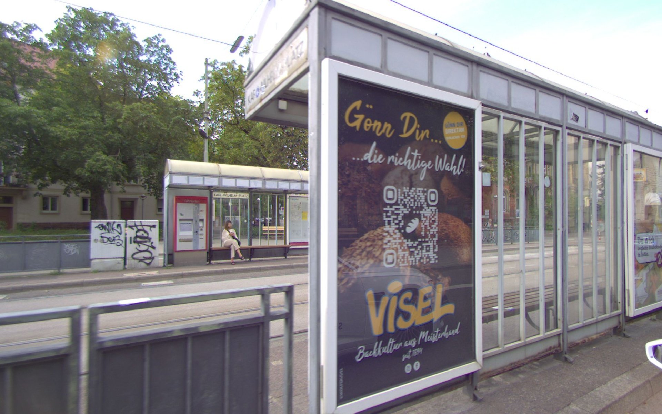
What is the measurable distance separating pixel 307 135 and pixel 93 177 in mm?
24662

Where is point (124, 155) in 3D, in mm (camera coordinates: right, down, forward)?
(-13564, -3386, 22027)

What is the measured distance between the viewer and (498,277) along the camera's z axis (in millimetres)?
8068

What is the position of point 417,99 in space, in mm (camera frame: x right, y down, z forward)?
(540, -678, 2174)

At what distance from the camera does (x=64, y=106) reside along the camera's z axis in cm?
1738

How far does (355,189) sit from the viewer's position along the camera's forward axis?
1.96 meters

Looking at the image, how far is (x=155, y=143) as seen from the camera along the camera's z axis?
21.3 m

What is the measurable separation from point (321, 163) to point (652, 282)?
4761mm

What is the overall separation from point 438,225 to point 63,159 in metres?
21.5

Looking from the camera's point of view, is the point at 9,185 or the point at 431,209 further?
the point at 9,185

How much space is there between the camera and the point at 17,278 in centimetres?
698

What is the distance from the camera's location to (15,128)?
1665cm

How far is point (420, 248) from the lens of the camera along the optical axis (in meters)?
2.23

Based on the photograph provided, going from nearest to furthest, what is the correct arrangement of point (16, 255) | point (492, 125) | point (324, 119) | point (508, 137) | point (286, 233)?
1. point (324, 119)
2. point (492, 125)
3. point (508, 137)
4. point (16, 255)
5. point (286, 233)

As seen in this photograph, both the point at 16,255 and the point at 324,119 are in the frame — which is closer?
the point at 324,119

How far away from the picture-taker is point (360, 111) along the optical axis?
193 cm

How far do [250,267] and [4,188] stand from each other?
33424 mm

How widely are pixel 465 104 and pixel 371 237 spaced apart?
1.16 meters

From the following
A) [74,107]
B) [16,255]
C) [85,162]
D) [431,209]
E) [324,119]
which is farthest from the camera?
[74,107]

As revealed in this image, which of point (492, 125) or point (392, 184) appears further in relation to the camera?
point (492, 125)

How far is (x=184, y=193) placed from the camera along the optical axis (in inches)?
391

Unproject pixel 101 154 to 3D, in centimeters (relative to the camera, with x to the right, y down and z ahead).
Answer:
(-1155, -264, 1692)

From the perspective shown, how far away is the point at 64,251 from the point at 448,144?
10351mm
